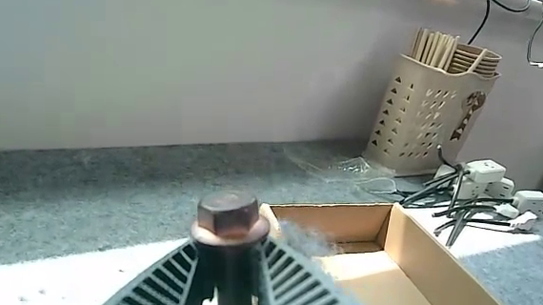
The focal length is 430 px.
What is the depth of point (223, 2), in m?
0.465
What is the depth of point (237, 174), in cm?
51.4
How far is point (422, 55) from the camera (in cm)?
61.4
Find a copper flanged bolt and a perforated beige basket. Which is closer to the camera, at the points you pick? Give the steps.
Copper flanged bolt: pixel (229, 220), depth ≈ 12.0 cm
Perforated beige basket: pixel (432, 106), depth ≈ 55.9 cm
Depths: 12.0 < 55.9
Closer: copper flanged bolt
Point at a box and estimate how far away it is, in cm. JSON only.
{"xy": [393, 266], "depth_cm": 42.1}
